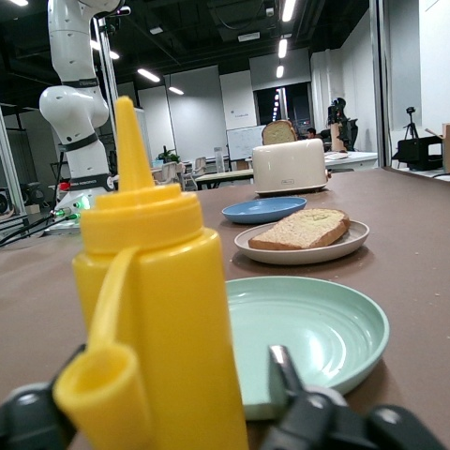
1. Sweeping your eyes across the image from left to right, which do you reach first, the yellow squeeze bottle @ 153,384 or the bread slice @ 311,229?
The yellow squeeze bottle
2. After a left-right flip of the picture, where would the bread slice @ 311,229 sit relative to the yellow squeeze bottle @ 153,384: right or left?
Left
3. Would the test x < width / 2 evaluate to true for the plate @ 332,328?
No
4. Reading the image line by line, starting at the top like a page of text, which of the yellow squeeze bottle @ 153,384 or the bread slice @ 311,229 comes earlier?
The bread slice
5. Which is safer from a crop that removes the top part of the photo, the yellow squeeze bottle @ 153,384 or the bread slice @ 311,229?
The yellow squeeze bottle
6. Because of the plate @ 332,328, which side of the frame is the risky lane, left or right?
Right
